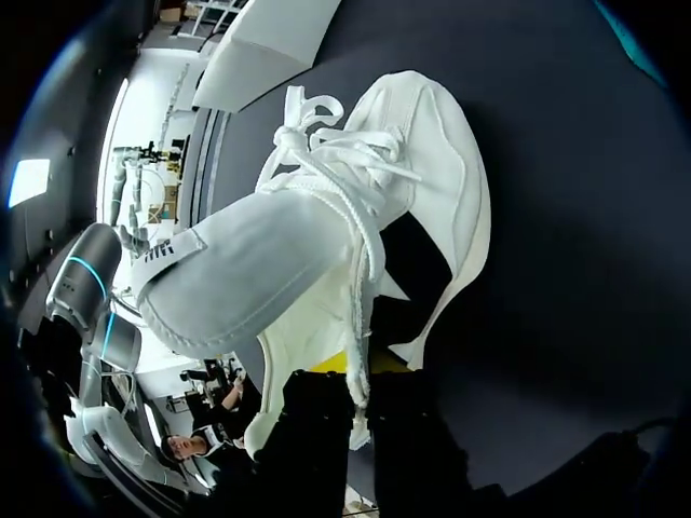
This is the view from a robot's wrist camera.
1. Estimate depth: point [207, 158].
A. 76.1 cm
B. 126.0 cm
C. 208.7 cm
A
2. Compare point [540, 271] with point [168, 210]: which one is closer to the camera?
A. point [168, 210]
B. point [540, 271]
B
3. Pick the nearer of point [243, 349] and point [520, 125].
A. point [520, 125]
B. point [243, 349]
A
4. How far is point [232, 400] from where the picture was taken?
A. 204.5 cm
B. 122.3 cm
B
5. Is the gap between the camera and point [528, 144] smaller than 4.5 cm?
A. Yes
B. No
B
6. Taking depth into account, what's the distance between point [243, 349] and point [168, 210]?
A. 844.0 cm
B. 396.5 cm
B
